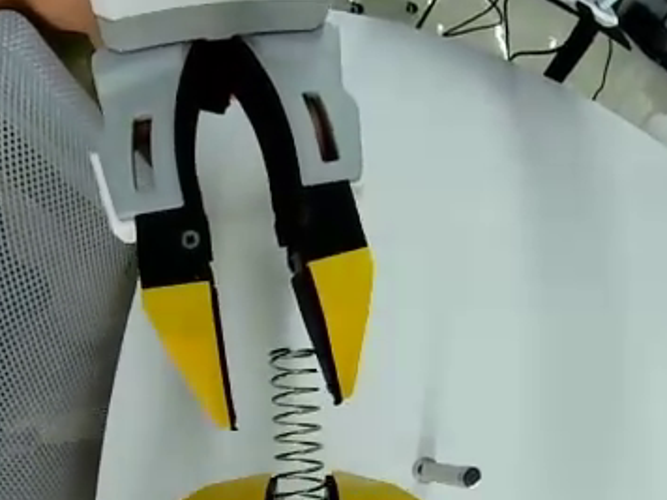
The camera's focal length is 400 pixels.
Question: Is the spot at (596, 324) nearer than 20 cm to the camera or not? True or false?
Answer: false

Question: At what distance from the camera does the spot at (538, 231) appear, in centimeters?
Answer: 31.7 cm

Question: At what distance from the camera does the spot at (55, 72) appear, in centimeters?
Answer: 15.8 cm

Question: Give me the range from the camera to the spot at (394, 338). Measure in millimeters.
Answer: 248 mm

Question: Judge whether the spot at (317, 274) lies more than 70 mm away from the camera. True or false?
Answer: true

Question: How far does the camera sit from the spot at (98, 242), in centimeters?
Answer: 23.6 cm

